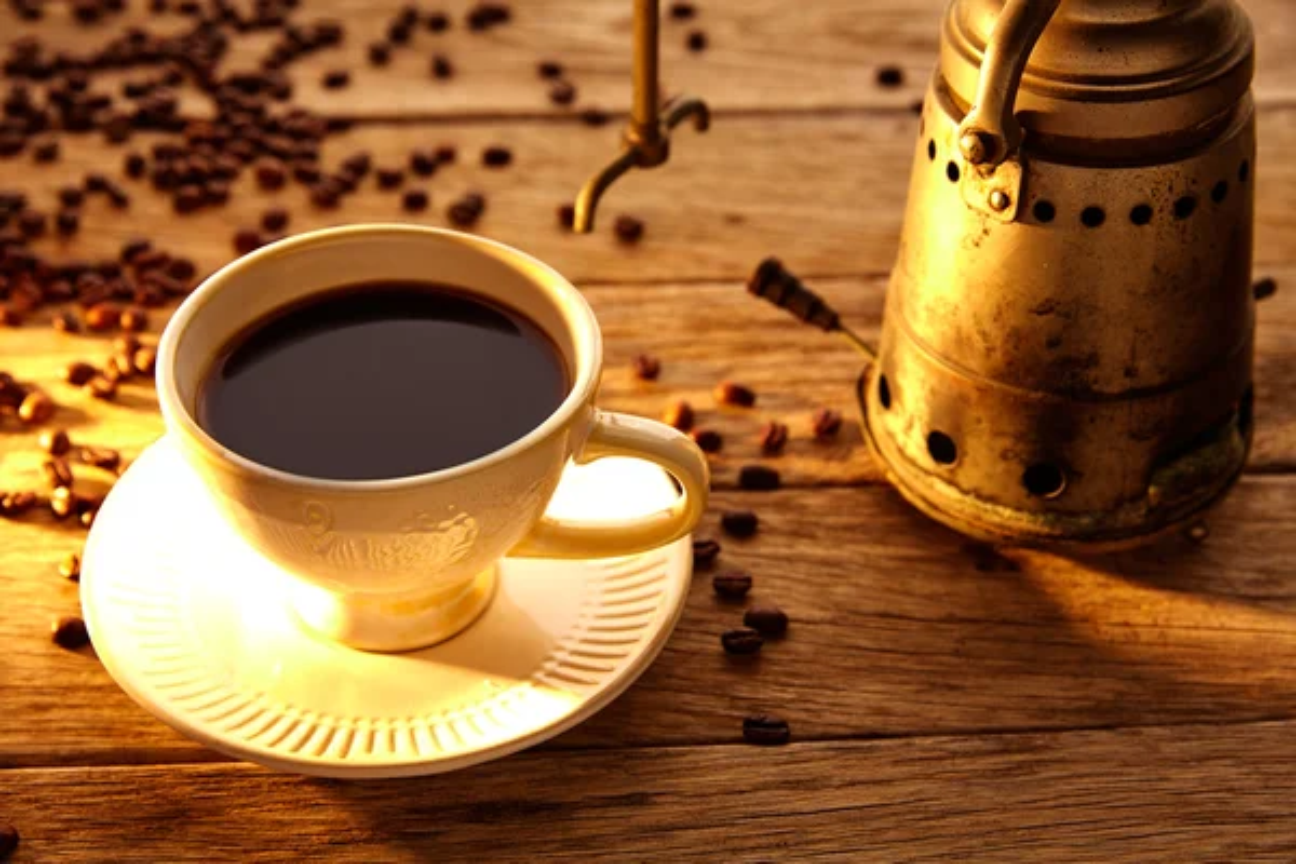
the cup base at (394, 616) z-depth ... 61.7 centimeters
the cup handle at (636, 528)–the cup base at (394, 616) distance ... 6.0 centimeters
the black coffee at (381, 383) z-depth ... 63.3 centimeters
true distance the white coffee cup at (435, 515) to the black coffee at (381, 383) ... 6.4 centimeters
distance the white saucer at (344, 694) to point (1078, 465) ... 19.1 centimeters
